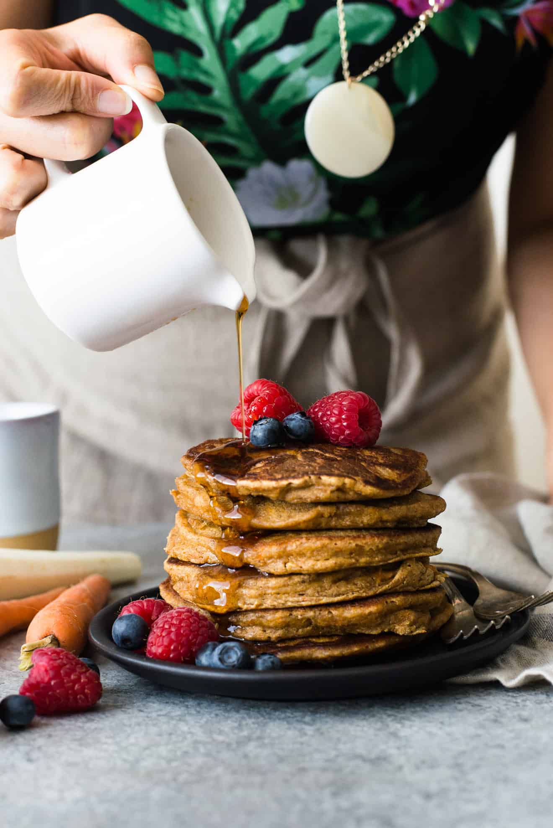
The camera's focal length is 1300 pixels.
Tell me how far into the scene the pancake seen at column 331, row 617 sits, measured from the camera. Looks like 17.5 in.
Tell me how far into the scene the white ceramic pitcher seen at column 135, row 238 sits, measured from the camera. Looks like 17.5 in.
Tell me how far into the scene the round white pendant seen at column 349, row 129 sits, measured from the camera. Looks like 22.6 in.
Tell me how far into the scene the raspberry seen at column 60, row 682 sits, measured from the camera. Looks like 17.0 in.
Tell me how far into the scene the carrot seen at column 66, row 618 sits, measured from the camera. Looks like 19.8 in.
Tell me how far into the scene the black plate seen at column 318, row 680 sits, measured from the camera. Looks like 16.2 in.
